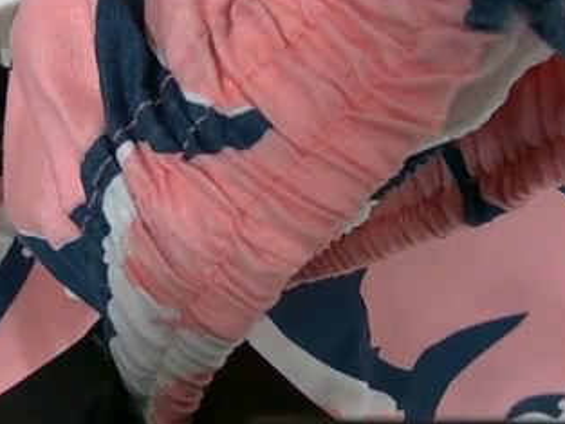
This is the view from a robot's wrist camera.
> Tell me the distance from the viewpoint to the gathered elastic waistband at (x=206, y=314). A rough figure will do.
Approximately 0.09 m.
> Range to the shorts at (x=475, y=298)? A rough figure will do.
Approximately 0.29 m.
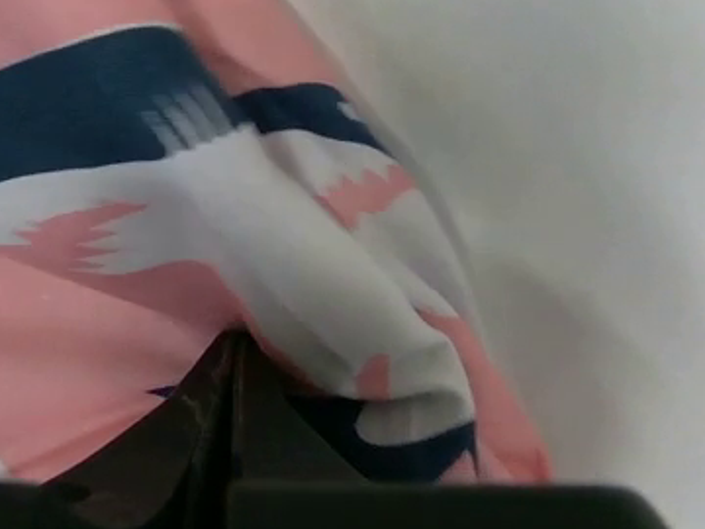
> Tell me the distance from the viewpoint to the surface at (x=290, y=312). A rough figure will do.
Approximately 0.13 m.
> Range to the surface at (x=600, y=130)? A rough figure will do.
Approximately 0.13 m.
